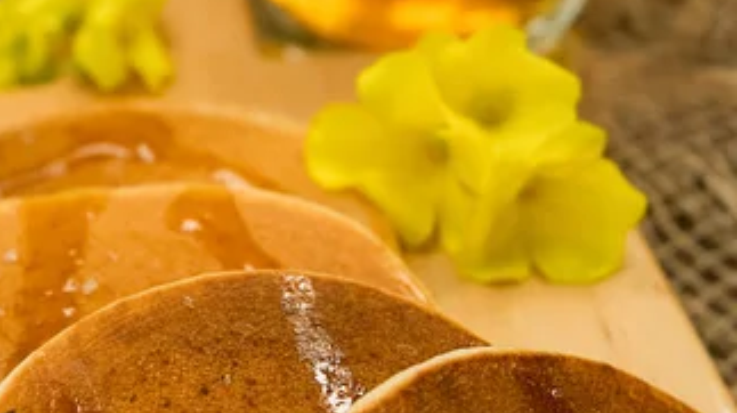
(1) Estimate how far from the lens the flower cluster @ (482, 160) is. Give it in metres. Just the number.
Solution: 0.327
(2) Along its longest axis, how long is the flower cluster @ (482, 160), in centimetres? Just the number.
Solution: 5.4
